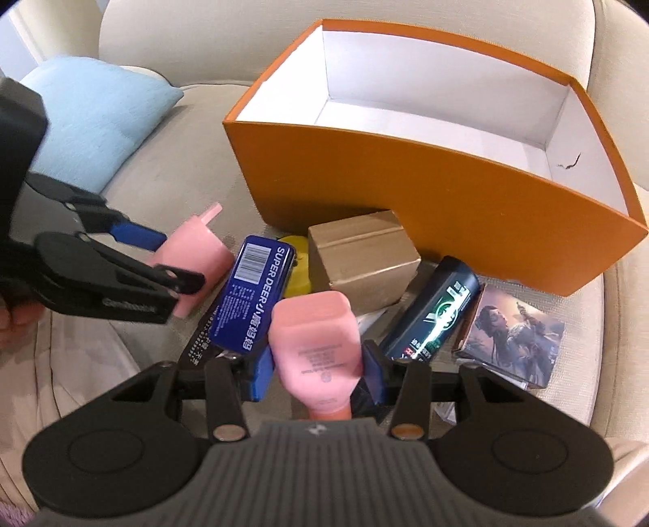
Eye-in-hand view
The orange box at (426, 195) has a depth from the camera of 7 inches.
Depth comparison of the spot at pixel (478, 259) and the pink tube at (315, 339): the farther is the spot at pixel (478, 259).
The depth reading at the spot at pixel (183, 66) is 17 inches.
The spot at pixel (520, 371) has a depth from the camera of 7 inches.
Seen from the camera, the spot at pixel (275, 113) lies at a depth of 9 inches.
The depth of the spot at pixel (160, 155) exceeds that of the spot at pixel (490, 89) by 4 inches.
